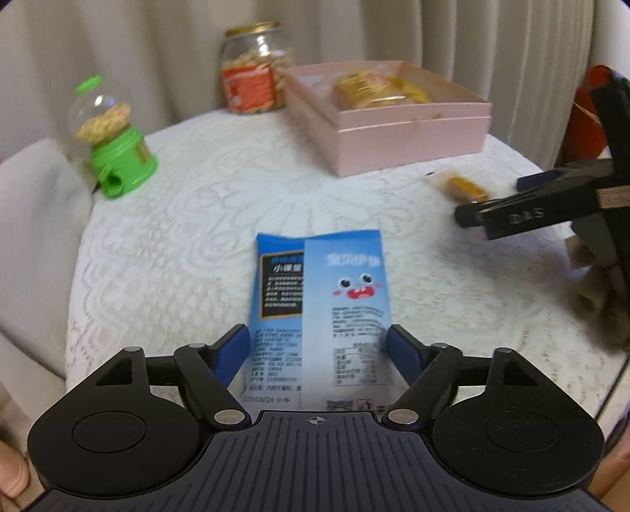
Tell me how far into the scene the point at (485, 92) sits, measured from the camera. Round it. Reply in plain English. The point at (485, 92) appears at a camera distance of 53 centimeters.
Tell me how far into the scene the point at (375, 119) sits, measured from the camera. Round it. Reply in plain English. The point at (375, 119) appears at a camera distance of 24 centimeters.
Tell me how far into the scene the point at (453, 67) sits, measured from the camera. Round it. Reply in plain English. The point at (453, 67) appears at a camera distance of 51 centimeters.
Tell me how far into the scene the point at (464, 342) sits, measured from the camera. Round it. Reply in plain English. The point at (464, 342) appears at a camera distance of 15 centimeters.
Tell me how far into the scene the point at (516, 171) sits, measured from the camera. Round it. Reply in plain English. The point at (516, 171) appears at a camera distance of 28 centimeters.
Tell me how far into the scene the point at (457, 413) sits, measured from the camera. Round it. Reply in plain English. The point at (457, 413) appears at a camera distance of 6 centimeters.
